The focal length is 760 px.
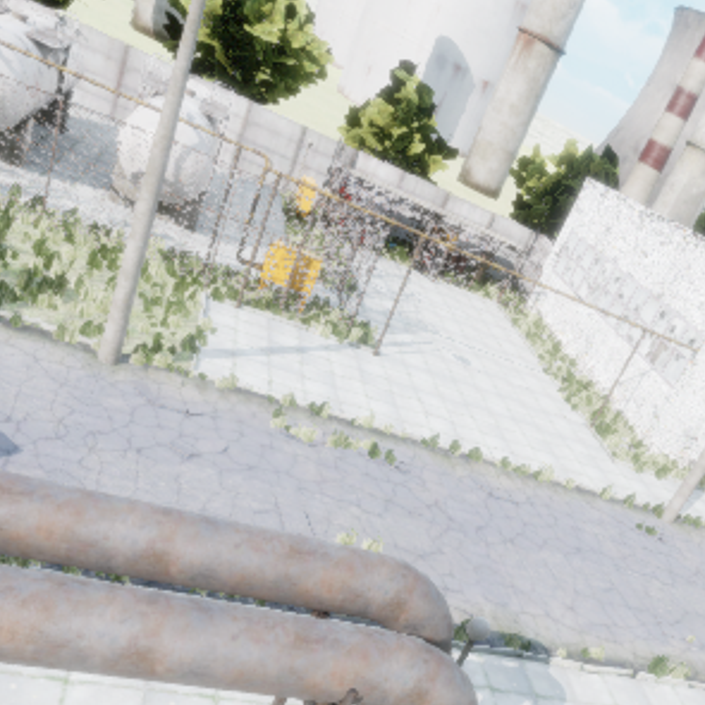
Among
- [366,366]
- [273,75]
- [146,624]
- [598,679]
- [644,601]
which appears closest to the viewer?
[146,624]

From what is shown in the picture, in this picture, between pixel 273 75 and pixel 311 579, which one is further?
pixel 273 75

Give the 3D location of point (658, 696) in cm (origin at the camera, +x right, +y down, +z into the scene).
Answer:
(657, 743, 1473)

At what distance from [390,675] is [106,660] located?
1869 mm

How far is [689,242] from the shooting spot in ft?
105

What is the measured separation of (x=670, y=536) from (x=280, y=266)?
632 inches

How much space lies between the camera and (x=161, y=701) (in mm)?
10998

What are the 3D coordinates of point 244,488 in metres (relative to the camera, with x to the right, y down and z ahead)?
(-2.22, 3.03, 16.96)

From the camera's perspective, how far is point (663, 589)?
63.5ft

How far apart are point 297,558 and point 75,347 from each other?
1538cm

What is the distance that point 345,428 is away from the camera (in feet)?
70.5

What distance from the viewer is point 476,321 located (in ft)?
125

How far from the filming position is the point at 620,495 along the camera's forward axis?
79.0 feet

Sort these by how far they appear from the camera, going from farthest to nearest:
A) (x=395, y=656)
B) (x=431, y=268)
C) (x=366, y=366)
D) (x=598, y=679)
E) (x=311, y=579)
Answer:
(x=431, y=268) → (x=366, y=366) → (x=598, y=679) → (x=311, y=579) → (x=395, y=656)

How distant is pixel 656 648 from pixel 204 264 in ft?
63.7

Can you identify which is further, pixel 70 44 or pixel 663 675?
pixel 70 44

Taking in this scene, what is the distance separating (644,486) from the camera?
2616 centimetres

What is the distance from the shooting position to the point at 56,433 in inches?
651

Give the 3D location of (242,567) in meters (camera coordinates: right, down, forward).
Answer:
(-0.83, 1.70, 6.02)

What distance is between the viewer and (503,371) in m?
32.2

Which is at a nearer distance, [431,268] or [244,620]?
[244,620]

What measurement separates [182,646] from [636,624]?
1535cm

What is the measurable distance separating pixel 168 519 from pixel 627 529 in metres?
19.4
